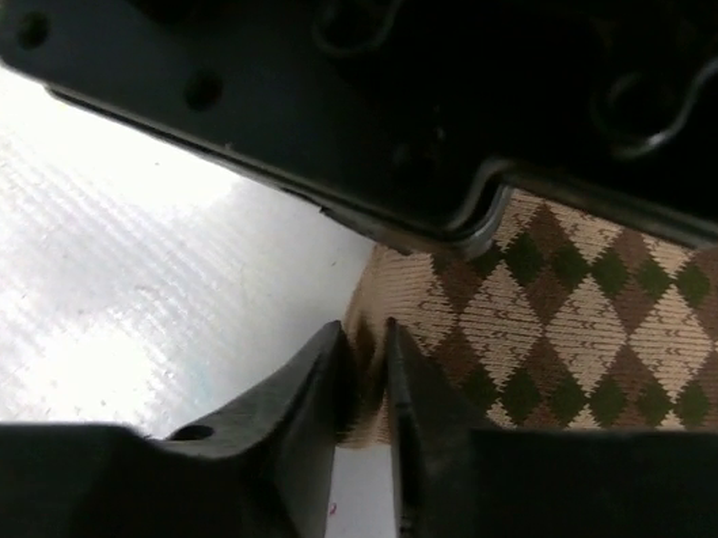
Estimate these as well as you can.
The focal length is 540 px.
quick q: the point at 97,389 under 9 cm from the cam?
Answer:
no
If I'm looking through this camera, how far away is the point at 44,276? Measure in cm.
Answer:
14.4
How far is the point at 128,461 from where the picture was taken? Measure in cm.
Answer:
4.0
How far is the point at 128,461 to the point at 159,219? Measure in cm.
Answer:
12.0
Estimate the camera's range to the point at 31,337. Measure in cm.
Answer:
14.2
What's the camera's distance to the point at 159,219? Measure in cm.
Answer:
15.0
So how far away from us is the point at 386,387 in this picture? Measure in cm.
Answer:
14.3
